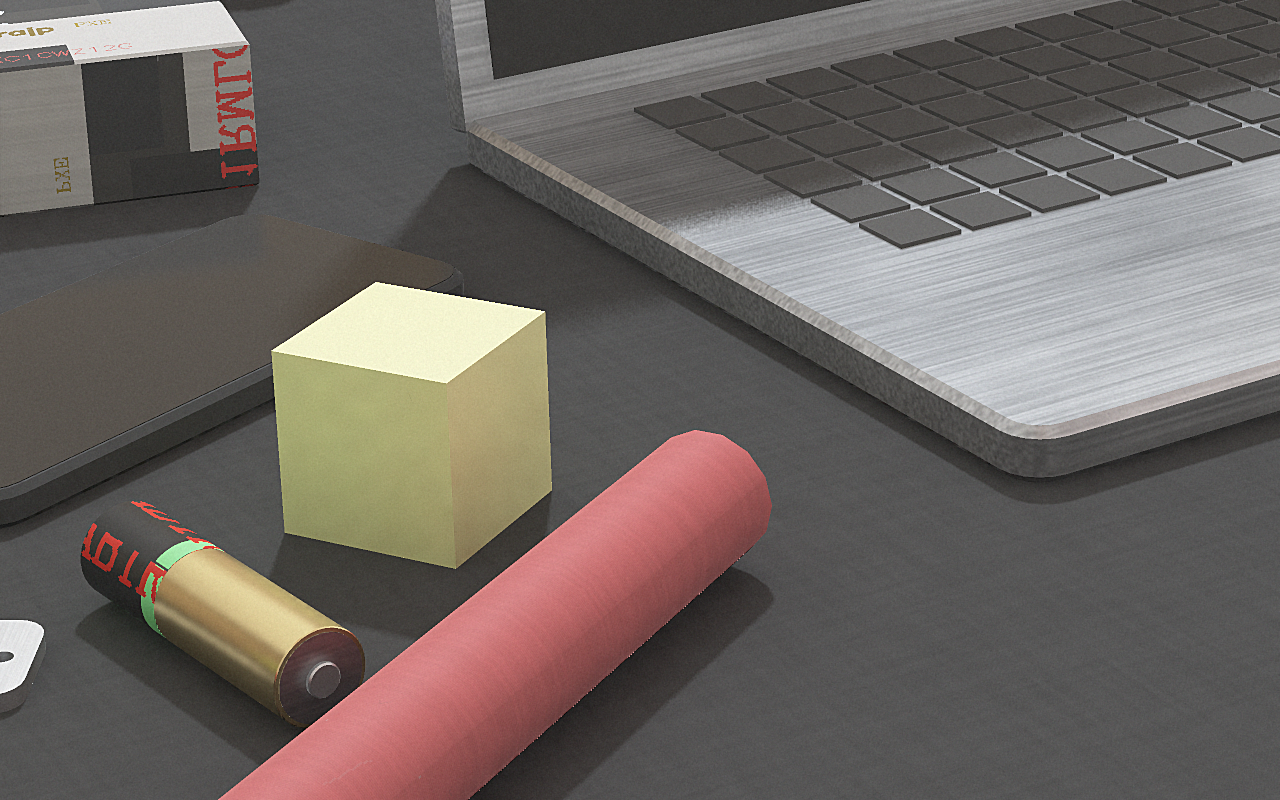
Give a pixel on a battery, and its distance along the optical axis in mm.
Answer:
[222, 612], 584 mm

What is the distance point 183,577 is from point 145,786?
46 millimetres

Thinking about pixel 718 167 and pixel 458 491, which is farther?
pixel 718 167

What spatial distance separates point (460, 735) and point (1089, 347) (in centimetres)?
20.3

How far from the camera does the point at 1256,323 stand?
0.699 m

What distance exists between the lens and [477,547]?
2.095 feet

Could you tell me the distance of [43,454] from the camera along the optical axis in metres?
0.663

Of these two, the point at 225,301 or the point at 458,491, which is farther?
the point at 225,301

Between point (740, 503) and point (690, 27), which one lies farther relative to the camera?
point (690, 27)

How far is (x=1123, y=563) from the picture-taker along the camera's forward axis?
0.628 meters

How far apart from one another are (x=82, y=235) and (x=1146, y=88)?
256 mm

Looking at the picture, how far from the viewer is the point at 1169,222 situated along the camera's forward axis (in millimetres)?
752

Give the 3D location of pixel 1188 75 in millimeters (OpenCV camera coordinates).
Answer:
(134, -79, 841)

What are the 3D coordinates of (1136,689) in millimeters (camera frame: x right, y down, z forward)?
(84, 49, 584)

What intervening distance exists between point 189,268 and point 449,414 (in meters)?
0.149

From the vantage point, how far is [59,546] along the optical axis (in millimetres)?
645

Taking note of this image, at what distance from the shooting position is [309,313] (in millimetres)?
726

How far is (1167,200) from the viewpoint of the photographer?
2.509 ft
